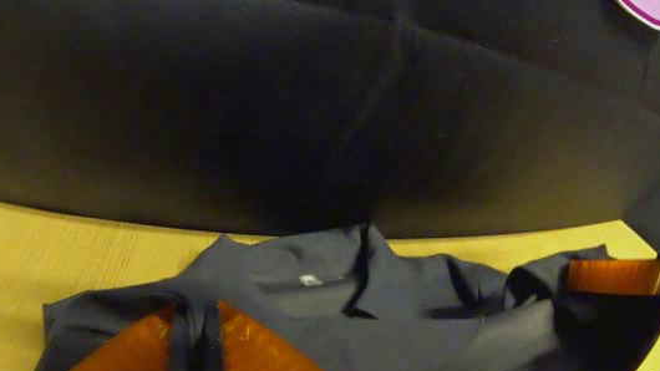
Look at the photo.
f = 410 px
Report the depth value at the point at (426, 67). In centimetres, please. 24.4 cm
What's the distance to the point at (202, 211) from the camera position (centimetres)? 31.9 cm
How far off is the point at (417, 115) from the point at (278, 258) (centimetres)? 17.5 cm
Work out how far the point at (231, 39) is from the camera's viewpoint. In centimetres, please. 20.2 cm
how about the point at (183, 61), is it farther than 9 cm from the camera yes
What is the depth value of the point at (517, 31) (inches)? 9.3 in
